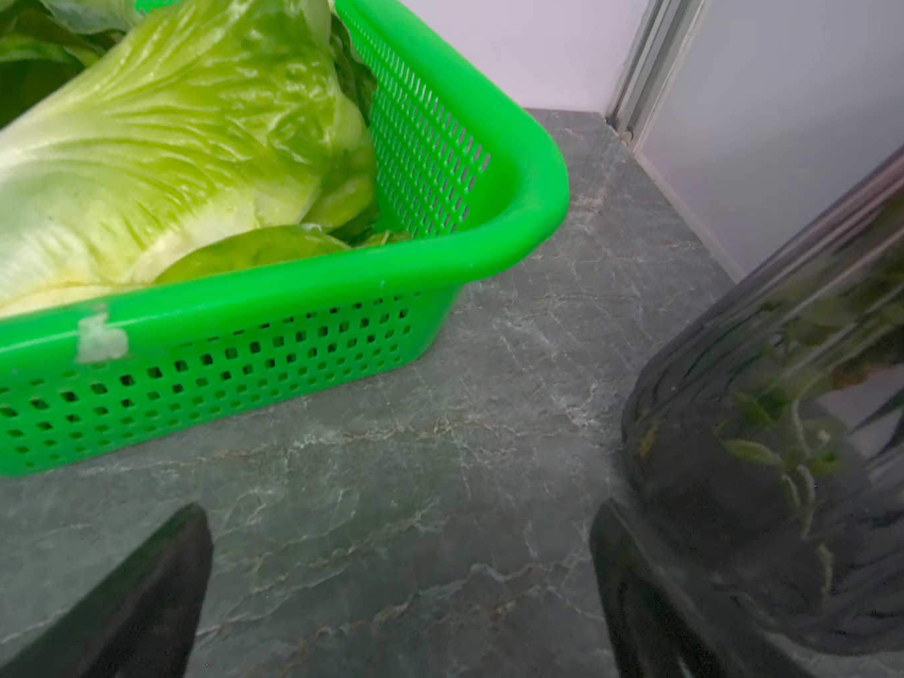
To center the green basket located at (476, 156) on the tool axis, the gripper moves 3 cm right and 5 cm up.
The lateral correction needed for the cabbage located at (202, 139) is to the left.
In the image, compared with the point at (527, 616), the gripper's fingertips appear higher.
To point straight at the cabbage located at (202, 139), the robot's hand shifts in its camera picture up.
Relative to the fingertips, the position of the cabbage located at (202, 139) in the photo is higher.
